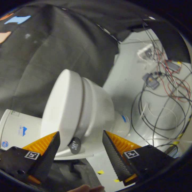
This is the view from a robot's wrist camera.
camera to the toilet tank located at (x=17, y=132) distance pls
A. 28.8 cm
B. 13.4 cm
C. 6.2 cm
A.
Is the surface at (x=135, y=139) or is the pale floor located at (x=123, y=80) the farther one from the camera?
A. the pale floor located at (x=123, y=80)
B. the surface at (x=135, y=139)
A.
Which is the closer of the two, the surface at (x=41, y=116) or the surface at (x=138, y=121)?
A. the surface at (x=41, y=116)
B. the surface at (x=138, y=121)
B.
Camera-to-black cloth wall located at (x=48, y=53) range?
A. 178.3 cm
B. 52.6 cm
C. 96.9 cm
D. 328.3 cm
B.
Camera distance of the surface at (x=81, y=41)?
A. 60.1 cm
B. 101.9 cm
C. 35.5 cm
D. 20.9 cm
A.
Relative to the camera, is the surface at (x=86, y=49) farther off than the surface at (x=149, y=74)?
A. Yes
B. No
A.
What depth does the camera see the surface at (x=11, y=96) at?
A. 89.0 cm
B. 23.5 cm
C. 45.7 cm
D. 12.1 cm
C.
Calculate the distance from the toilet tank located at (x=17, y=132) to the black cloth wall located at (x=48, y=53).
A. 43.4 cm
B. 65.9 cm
B.
